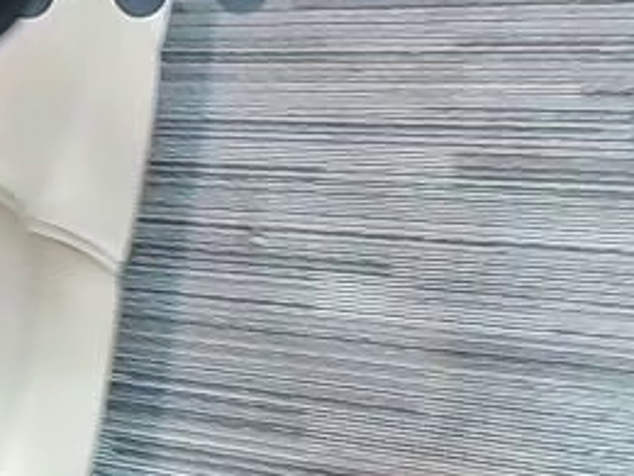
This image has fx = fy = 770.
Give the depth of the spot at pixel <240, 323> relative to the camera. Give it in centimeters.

63.1 centimeters

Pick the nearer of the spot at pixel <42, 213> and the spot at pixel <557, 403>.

The spot at pixel <42, 213>

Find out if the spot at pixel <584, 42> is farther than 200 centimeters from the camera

No

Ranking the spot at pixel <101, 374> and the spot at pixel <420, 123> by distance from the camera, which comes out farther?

The spot at pixel <420, 123>

